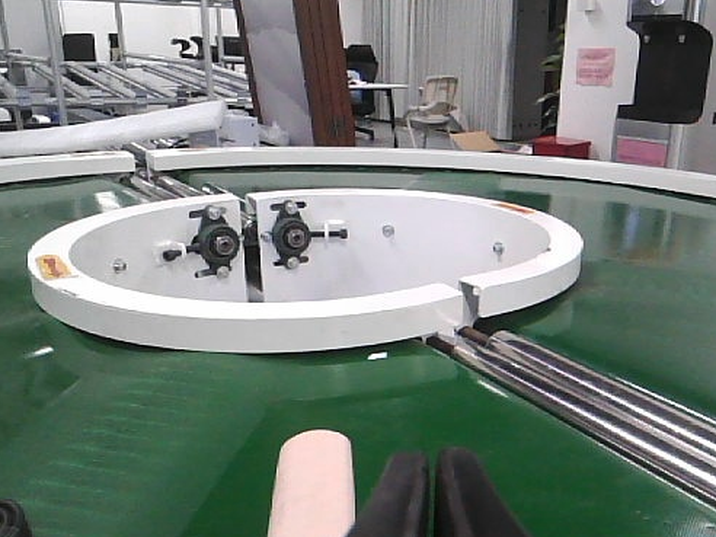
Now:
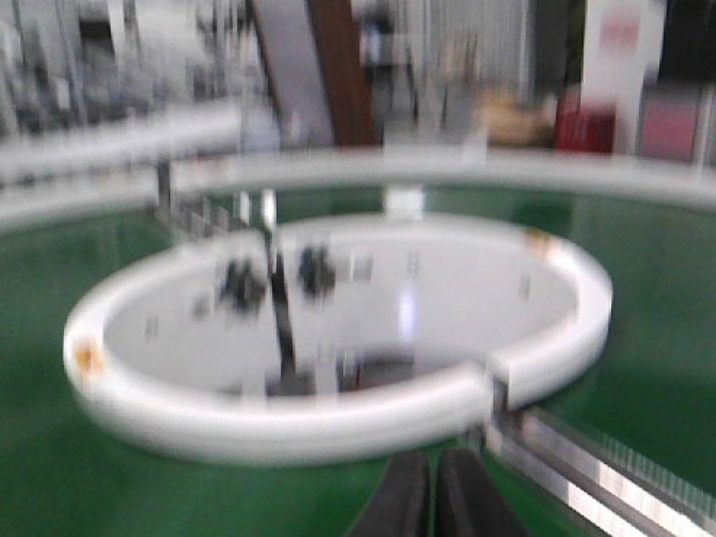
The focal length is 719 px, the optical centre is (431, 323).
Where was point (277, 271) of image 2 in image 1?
[251, 224]
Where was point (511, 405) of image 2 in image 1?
[482, 313]
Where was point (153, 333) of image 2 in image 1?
[121, 269]
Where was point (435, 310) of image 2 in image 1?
[409, 274]
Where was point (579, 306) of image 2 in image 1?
[551, 244]
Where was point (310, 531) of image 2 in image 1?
[274, 403]
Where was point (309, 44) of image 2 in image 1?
[292, 44]
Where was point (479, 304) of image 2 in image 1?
[453, 267]
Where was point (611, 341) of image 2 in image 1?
[582, 280]
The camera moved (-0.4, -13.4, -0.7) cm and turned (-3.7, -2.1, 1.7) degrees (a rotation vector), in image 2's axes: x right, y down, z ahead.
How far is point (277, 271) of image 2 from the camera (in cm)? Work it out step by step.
In image 1: (251, 224)
Lens distortion: small
Corrected for the turn = (251, 224) rotated by (3.7, 2.1, -1.7) degrees = (273, 182)
Disparity in y = 182 − 271 = -89 px
Pixels from centre = 182 − 323 = -141 px
Depth = (focal length × move down − pixels from centre × move ahead) ÷ disparity = (719 × (-13.4) − (-141) × (-0.7)) ÷ (-89) = (-9634.6 − 98.7) ÷ (-89) = -9733.3 ÷ (-89) = 109.4 cm
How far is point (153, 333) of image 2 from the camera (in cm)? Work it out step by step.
In image 1: (121, 269)
Lens distortion: small
Corrected for the turn = (121, 269) rotated by (3.7, 2.1, -1.7) degrees = (148, 232)
Disparity in y = 232 − 333 = -101 px
Pixels from centre = 232 − 323 = -91 px
Depth = (focal length × move down − pixels from centre × move ahead) ÷ disparity = (719 × (-13.4) − (-91) × (-0.7)) ÷ (-101) = (-9634.6 − 63.7) ÷ (-101) = -9698.3 ÷ (-101) = 96.0 cm
